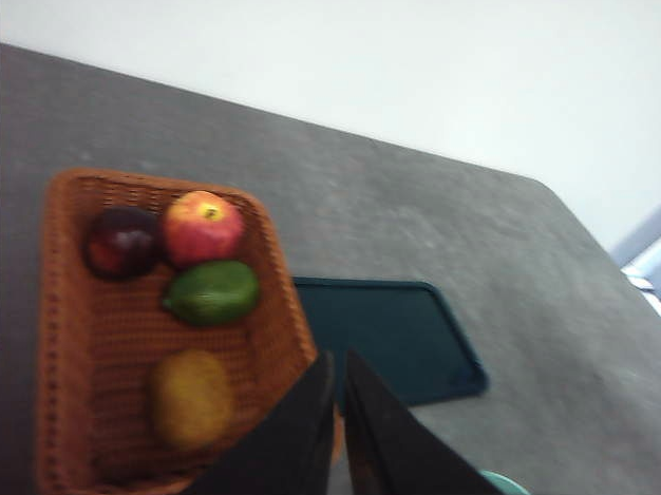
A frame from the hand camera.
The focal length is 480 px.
Comparing the golden fruit @ column 191, row 399 and the point at column 489, row 417, the more distant object is the point at column 489, row 417.
The photo places the point at column 589, row 129 at a depth of 1.078 metres.
The camera depth at the point at column 77, row 134 is 0.544 metres.
The point at column 241, row 451 is at a depth of 0.079 metres.
The distance between the camera and the point at column 509, row 61 comes out to 0.863 metres.
The point at column 402, row 358 and the point at column 347, row 190 differ in depth, and the closer of them is the point at column 402, row 358.
